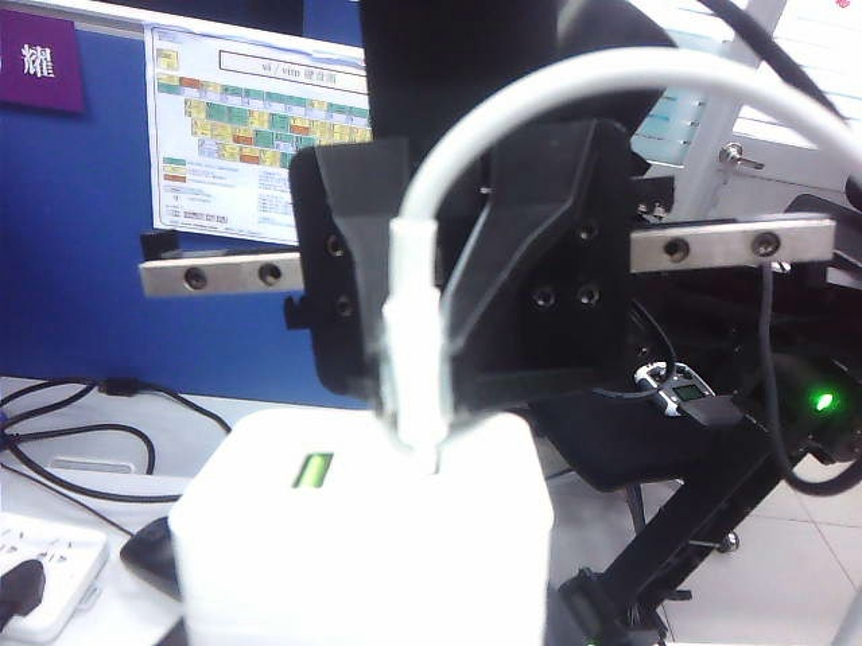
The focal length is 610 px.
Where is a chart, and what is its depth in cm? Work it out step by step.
Position in the image: (244, 128)
Endpoints: (237, 237), (263, 47)
Span in pixels = √((263 - 237)² + (237 - 47)²) = 192 px
Real span ≈ 20.0 cm
Depth = focal length × real span / span in pixels = 610 × 20.0 / 192 = 63.5 cm
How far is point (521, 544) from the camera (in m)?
0.072
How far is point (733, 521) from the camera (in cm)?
46.0
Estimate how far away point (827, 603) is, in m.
1.585
